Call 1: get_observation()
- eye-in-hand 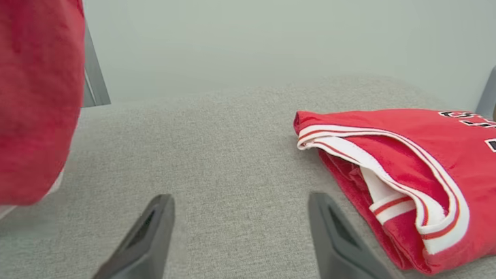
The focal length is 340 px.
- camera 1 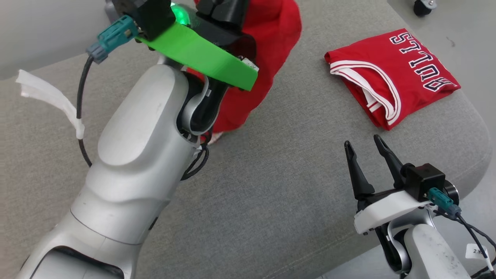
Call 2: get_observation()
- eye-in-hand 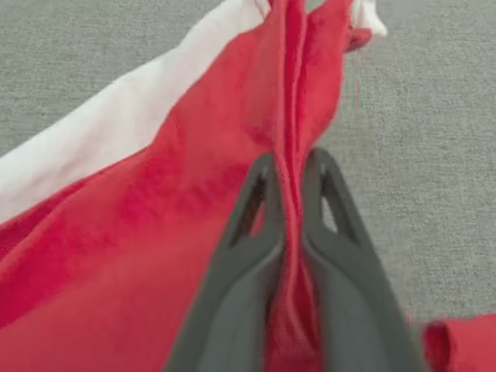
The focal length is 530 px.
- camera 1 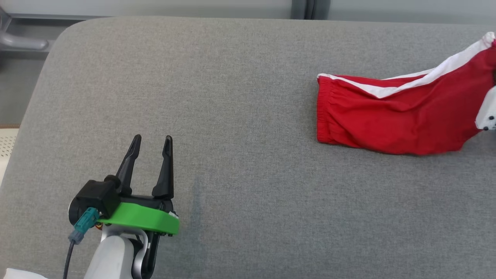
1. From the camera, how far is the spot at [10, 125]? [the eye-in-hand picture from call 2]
22.3 cm
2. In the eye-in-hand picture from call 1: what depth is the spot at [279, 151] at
32.2 cm
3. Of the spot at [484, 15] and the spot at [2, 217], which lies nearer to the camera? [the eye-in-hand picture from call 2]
the spot at [2, 217]
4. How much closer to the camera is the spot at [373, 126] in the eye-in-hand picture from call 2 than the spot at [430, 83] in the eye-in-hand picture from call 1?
63.4 cm
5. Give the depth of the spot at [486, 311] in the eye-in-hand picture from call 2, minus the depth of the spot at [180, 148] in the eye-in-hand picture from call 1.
-12.8 cm
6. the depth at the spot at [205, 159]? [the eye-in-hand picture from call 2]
14.2 cm
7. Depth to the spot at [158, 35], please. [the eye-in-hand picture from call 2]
26.2 cm
